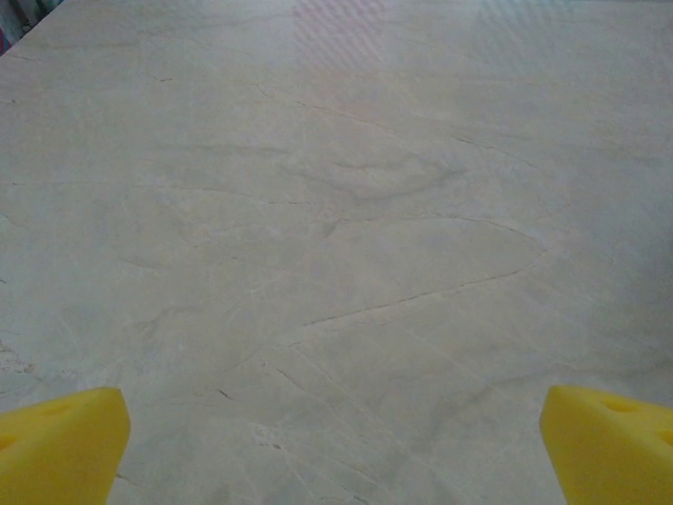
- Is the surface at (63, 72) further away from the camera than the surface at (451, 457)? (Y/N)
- Y
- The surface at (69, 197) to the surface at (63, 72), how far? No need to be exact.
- 5 inches
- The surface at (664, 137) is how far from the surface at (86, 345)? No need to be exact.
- 13 inches
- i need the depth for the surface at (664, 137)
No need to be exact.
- 10 inches
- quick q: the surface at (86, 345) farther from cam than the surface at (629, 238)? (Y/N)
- N
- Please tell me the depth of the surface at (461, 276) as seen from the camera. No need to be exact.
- 7 inches
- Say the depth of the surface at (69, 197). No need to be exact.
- 8 inches
